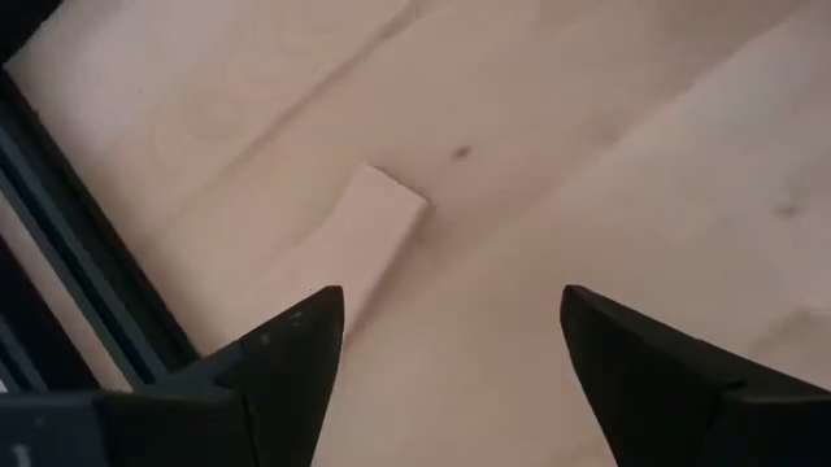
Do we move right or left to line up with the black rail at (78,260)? Left.
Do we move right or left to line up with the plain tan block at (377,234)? Left.
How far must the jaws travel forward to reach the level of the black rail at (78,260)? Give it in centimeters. ~6.9 centimeters.
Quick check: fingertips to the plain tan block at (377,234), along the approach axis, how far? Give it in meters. ~0.063 meters.
